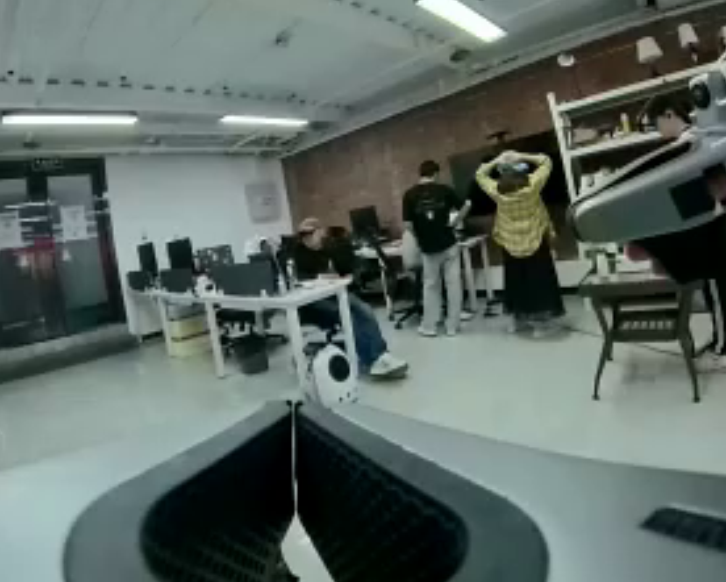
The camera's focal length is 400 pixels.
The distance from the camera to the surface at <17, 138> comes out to 3.07 m.
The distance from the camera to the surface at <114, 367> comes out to 3.81 m.
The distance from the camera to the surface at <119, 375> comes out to 3.57 m.
